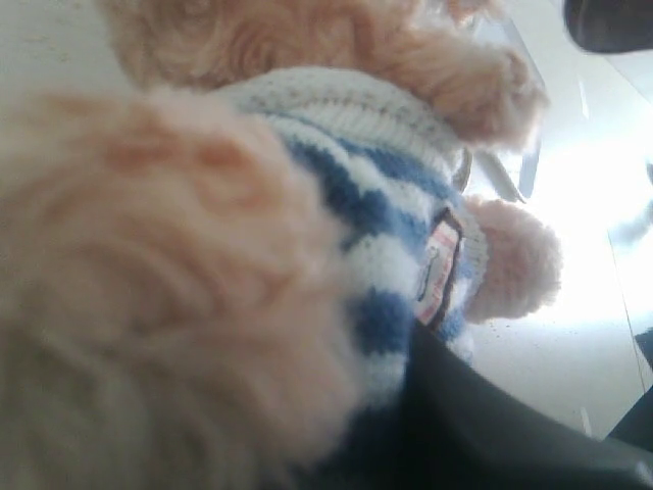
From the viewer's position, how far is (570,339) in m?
0.630

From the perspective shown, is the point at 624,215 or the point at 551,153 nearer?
the point at 551,153

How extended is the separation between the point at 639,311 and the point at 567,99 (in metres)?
0.391

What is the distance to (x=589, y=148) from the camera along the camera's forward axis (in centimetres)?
91.9

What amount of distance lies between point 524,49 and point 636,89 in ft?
3.014

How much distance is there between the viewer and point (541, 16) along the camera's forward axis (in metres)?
0.897

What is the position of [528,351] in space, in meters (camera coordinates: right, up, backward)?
(0.216, -0.137, -0.537)

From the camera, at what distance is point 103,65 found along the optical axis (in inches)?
10.01

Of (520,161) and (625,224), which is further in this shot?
(625,224)

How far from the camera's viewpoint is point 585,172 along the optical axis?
85.9cm

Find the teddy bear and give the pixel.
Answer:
[306,204]

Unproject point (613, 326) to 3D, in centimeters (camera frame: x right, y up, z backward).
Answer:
(43.5, -15.6, -76.3)

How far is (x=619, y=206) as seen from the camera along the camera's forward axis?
0.974 m

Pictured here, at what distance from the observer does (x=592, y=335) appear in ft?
2.257

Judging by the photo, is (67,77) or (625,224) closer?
(67,77)

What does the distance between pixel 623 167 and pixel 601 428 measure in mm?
654

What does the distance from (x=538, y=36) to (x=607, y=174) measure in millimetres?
307

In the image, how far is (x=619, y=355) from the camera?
75.3 cm
